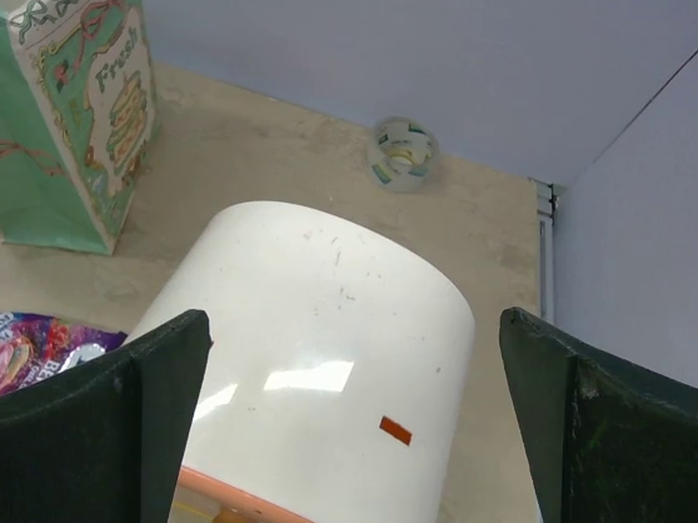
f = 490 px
Query: Of the two, pixel column 593, row 294 and pixel column 299, row 118, which one is farther back?
Result: Pixel column 299, row 118
Query: Distance of pixel column 34, row 338 relative to pixel column 194, row 223? No need to be exact.
Result: 20 cm
Query: closer one? pixel column 187, row 434 / pixel column 58, row 362
Result: Pixel column 187, row 434
Query: What distance is pixel column 194, row 223 from the camera at? No need to be exact.
Result: 57 cm
Query: For this image, determine the depth of pixel column 364, row 235. No need to be exact.
Result: 30 cm
Query: Tell me how far into the scene pixel column 34, row 338 sits, measured from the camera. No need to be exact.
Result: 43 cm
Query: Length of the straight line joining pixel column 299, row 118 and pixel column 364, row 235? No need to be exact.
Result: 44 cm
